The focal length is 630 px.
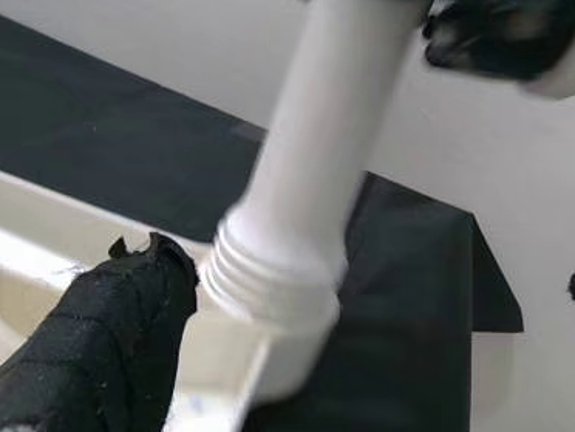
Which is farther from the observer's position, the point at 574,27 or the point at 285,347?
the point at 285,347

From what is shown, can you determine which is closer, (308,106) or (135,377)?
(135,377)

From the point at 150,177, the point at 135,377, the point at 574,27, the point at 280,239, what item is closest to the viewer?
the point at 135,377

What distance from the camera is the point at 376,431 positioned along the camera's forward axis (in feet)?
0.87

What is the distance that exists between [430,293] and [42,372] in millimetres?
350

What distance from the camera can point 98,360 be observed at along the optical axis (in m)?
0.07

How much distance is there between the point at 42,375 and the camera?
0.07 metres

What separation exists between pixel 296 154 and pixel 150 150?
269mm

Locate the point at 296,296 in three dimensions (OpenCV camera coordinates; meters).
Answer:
(0.004, 0.033, 0.260)

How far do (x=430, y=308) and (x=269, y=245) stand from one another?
0.16 metres

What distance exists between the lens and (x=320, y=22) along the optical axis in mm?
217

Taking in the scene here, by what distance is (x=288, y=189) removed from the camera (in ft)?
0.82

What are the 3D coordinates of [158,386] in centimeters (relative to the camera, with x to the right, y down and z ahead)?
(-1.7, 2.3, 8.9)

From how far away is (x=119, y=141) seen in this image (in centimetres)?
48.8

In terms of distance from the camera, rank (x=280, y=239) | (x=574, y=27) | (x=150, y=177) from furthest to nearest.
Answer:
1. (x=150, y=177)
2. (x=280, y=239)
3. (x=574, y=27)

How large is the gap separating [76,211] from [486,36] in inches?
7.55

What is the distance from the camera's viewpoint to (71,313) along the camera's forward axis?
0.256ft

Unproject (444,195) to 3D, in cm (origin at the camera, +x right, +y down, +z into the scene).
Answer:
(13.8, -1.7, 54.9)

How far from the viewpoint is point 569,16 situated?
0.18 metres

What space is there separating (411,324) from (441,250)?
0.12 meters

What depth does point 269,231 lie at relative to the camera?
257 millimetres

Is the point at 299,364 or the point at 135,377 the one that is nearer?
the point at 135,377

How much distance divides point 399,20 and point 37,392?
0.583ft
